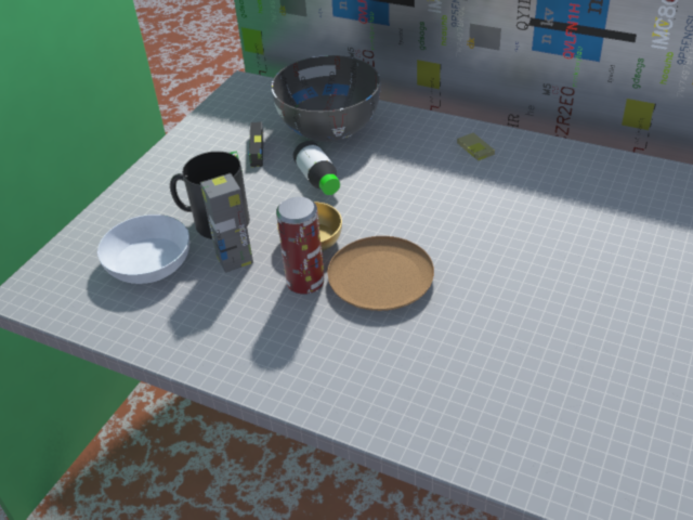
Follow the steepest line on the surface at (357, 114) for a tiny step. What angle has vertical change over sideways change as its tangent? 84°
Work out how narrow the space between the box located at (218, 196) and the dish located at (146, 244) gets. 1.3 in
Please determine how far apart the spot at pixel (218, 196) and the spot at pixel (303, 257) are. 5.4 in
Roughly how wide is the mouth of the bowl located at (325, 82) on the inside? 6.9 in
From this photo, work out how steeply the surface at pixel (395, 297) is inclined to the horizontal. 1°
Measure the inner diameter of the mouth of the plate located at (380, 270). 5.7 in
